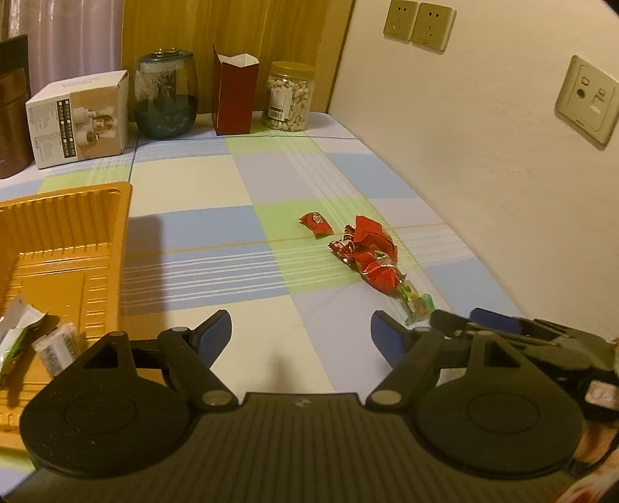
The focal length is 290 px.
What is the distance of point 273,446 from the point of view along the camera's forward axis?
0.046 meters

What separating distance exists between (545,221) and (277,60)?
2.014 ft

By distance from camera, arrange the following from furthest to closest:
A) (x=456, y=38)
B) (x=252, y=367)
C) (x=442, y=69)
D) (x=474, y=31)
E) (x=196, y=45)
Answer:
(x=196, y=45)
(x=442, y=69)
(x=456, y=38)
(x=474, y=31)
(x=252, y=367)

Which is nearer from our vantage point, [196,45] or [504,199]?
[504,199]

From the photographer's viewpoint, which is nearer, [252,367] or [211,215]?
[252,367]

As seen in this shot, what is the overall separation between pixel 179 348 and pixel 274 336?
0.559 ft

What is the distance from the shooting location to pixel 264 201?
1.272 ft

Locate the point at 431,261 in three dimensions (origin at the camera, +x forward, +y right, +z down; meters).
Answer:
(0.357, 0.175, 0.023)

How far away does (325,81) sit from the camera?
2.117ft

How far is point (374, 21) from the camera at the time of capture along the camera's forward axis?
472 mm

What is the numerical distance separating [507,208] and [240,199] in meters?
0.376

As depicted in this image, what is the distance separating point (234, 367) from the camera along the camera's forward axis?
21.8cm

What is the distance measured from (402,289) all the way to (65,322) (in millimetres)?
346

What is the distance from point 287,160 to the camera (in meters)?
0.483

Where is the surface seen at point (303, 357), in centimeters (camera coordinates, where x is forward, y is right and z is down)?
(23.6, 0.2, 9.7)

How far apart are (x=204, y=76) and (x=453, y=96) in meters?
0.494

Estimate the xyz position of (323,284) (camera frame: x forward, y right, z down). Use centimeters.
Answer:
(30.0, 2.3, 4.1)

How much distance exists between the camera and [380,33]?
0.470 meters

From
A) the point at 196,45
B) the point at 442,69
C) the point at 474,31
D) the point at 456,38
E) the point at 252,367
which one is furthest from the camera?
the point at 196,45

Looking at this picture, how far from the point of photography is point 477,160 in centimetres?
36.1

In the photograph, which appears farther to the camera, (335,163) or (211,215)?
(335,163)

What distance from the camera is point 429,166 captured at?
0.452 meters

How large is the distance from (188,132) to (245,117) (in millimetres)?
118
